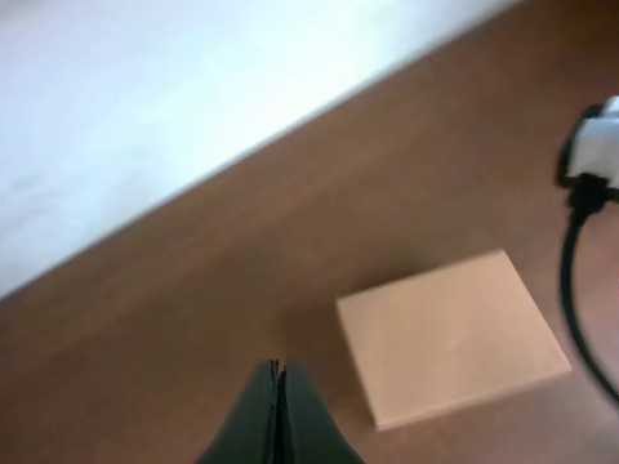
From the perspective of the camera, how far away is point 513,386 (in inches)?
16.25

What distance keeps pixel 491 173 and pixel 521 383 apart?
0.344 m

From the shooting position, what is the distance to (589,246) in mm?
575

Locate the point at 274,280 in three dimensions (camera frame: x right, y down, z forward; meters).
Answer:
(-0.053, 0.071, 0.616)

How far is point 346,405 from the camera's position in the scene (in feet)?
1.708

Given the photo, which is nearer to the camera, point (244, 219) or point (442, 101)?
point (244, 219)

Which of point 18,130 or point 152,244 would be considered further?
point 152,244

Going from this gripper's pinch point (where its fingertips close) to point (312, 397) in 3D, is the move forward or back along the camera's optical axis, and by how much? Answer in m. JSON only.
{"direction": "back", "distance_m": 0.023}

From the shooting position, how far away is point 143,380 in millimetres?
570

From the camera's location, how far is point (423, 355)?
0.439 m

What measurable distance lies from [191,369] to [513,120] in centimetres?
63.0

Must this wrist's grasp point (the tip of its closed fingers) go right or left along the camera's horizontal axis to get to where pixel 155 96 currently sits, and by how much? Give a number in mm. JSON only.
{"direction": "left", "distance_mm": 205}

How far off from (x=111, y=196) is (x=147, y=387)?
29.6 cm

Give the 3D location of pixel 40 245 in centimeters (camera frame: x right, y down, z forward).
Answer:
(-42.4, 2.1, 63.6)

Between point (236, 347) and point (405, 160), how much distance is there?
39.1cm

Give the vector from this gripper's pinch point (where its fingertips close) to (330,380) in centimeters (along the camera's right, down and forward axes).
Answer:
(3.2, 15.7, 44.2)

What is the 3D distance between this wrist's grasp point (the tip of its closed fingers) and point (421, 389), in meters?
0.369

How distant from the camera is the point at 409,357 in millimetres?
439

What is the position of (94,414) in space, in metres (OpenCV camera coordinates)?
(-0.295, 0.251, 0.556)

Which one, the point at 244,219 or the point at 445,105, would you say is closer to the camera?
the point at 244,219

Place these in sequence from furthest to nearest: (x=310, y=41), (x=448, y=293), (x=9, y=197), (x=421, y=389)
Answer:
(x=310, y=41) → (x=9, y=197) → (x=448, y=293) → (x=421, y=389)

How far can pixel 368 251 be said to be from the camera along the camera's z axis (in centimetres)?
61.7

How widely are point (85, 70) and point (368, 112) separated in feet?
1.486

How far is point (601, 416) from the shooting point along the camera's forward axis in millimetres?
480

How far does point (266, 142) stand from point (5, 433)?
592 millimetres

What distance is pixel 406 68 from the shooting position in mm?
785

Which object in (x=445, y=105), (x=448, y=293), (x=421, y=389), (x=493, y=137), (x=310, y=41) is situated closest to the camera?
(x=421, y=389)
